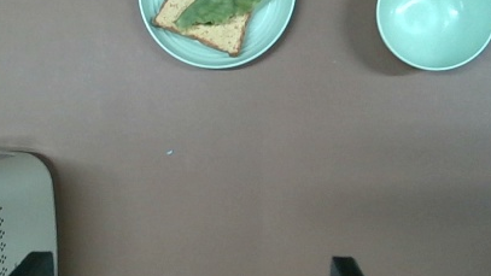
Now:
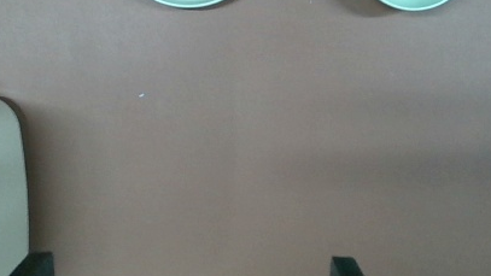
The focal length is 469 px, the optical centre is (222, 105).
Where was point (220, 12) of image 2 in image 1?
[246, 72]
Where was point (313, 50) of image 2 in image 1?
[337, 108]
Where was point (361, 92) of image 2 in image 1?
[387, 149]
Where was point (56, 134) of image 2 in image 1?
[86, 190]
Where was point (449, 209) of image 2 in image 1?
[483, 270]
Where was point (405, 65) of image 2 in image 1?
[431, 123]
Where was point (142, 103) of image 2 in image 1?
[171, 160]
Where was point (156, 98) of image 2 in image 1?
[184, 155]
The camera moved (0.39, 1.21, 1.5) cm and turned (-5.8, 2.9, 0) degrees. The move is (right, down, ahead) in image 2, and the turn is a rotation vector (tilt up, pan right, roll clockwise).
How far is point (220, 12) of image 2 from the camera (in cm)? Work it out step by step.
In image 1: (246, 72)
Lens distortion: small
With the camera's turn undone = (246, 72) rotated by (5.8, -2.9, 0) degrees = (222, 24)
Disparity in y = 24 - 12 = 12 px
Pixels from centre = 24 - 105 = -81 px
Depth = (focal length * move down - pixels from centre * move ahead) / disparity = (469 * 1.21 - (-81) * 1.5) / 12 = (567.49 - (-121.5)) / 12 = 688.99 / 12 = 57.4 cm
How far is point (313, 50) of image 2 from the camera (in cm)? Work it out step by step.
In image 1: (337, 108)
Lens distortion: small
With the camera's turn undone = (337, 108) rotated by (5.8, -2.9, 0) degrees = (313, 61)
Disparity in y = 61 - 50 = 11 px
Pixels from centre = 61 - 105 = -44 px
Depth = (focal length * move down - pixels from centre * move ahead) / disparity = (469 * 1.21 - (-44) * 1.5) / 11 = (567.49 - (-66)) / 11 = 633.49 / 11 = 57.6 cm
